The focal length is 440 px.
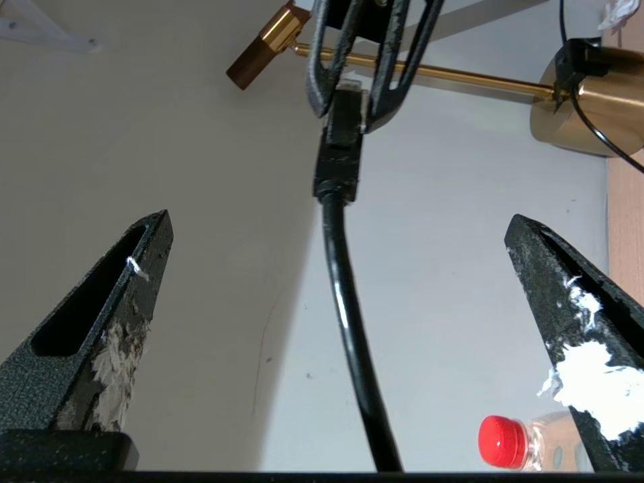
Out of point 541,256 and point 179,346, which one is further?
point 179,346

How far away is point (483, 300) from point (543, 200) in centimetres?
16.4

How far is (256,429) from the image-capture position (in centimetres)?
44.3

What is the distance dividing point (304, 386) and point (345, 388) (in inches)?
1.71

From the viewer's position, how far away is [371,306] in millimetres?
497

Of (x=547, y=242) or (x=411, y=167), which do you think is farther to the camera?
(x=411, y=167)

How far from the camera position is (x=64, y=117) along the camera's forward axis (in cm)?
52.6

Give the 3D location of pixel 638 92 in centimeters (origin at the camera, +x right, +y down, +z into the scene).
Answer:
(35.6, -16.8, 50.3)

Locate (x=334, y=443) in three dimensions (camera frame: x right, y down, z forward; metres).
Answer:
(0.012, 0.211, 0.446)

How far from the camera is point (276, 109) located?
0.57m

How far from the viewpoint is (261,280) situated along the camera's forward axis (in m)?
0.49

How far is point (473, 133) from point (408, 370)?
324 mm

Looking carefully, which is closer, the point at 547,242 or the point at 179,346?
the point at 547,242

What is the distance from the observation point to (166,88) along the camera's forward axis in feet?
1.82

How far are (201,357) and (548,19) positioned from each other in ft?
2.22

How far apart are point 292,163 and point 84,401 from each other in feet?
1.61

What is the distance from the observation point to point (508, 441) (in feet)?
0.97

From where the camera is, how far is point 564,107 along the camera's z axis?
0.52 metres

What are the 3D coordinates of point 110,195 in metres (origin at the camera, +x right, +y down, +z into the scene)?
(-0.252, -0.054, 0.501)

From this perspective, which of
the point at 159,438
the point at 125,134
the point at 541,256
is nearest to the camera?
the point at 541,256

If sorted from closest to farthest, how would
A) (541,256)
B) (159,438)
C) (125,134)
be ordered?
(541,256)
(159,438)
(125,134)

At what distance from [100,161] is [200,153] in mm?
120

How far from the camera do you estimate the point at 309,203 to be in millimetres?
529
